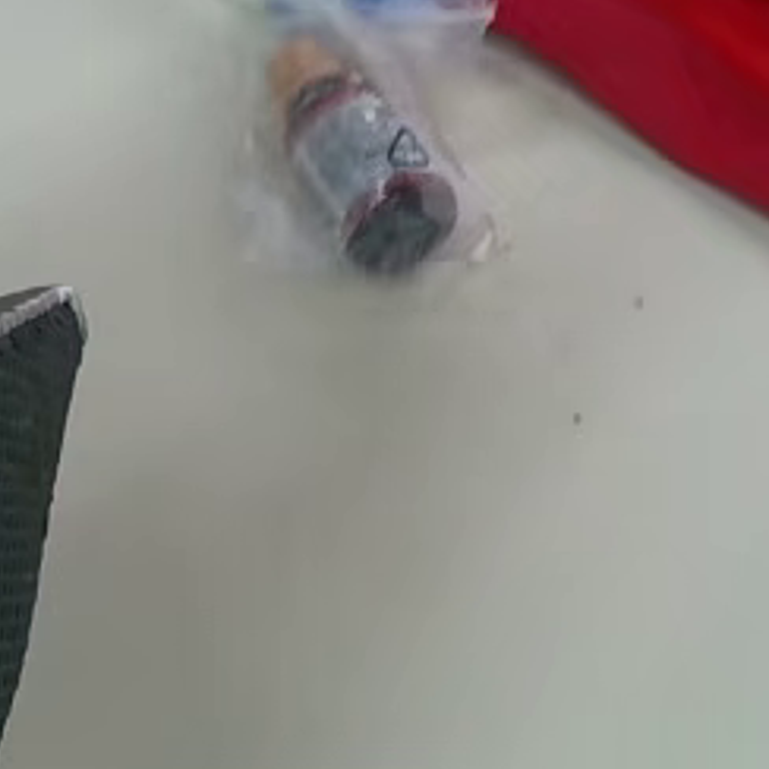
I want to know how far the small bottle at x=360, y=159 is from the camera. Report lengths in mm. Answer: Roughly 274 mm.
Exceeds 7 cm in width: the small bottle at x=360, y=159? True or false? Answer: false
